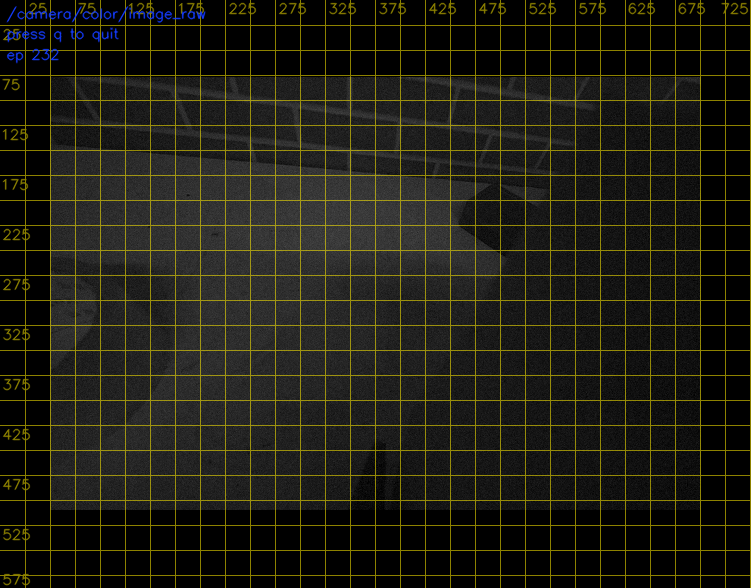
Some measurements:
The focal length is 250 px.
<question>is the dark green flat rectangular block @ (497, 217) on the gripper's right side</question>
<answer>Yes</answer>
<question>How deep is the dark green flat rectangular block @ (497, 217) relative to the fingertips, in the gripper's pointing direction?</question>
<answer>Approx. 0.212 m</answer>
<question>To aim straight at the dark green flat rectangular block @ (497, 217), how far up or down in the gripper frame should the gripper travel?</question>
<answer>Up: 0.048 m</answer>
